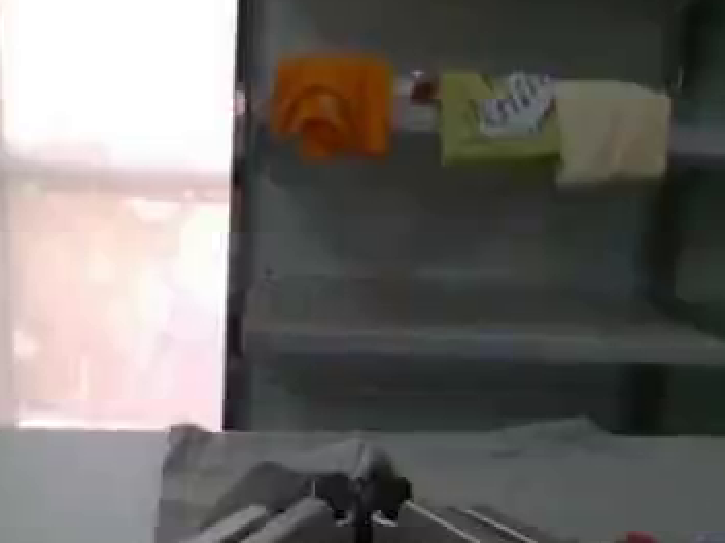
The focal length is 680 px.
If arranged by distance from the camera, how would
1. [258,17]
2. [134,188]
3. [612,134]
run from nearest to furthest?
[612,134] → [258,17] → [134,188]

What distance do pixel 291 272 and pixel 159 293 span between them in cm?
39.2

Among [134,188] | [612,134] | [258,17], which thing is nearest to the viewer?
[612,134]

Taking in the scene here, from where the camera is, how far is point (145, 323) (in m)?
1.656

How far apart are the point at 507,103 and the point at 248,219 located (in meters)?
0.594

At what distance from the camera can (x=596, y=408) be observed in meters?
1.606

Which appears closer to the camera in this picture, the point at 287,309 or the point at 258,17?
the point at 287,309

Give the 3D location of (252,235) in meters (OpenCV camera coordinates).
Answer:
(-0.237, -0.075, 1.441)

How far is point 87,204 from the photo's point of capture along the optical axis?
1595 millimetres

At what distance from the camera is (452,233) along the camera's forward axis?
59.41 inches

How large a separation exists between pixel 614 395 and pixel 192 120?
117.6 centimetres

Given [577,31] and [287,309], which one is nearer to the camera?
[287,309]

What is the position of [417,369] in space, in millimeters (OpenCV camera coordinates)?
(118, 221, 1523)

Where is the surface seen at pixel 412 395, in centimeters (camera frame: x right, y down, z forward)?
(11.0, 28.3, 153.1)

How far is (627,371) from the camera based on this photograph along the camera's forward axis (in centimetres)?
160.1

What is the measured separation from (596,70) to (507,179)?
304 mm

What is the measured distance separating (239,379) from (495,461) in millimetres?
994

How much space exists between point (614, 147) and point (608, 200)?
44.2 cm

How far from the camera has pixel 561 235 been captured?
5.090ft

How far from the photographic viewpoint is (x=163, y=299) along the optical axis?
1.649 metres

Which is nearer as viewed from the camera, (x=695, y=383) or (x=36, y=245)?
(x=695, y=383)

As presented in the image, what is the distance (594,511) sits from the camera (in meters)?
0.483

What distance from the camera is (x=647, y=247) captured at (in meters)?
1.572
